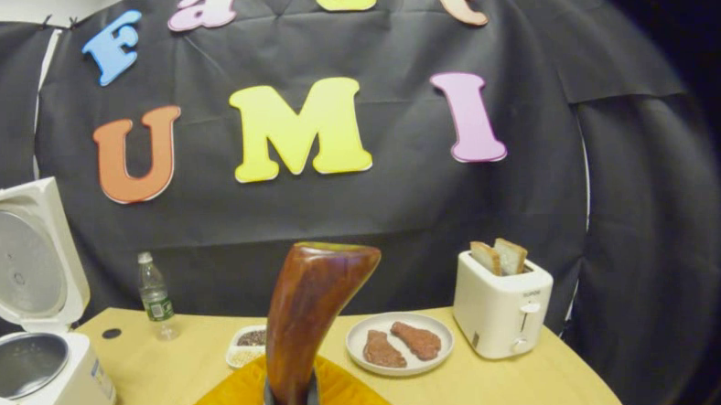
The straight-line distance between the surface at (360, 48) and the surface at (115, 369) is 1056 millimetres.
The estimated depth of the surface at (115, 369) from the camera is 309 millimetres.
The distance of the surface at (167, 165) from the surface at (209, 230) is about 240 millimetres.
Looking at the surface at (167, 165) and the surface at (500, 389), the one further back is the surface at (167, 165).
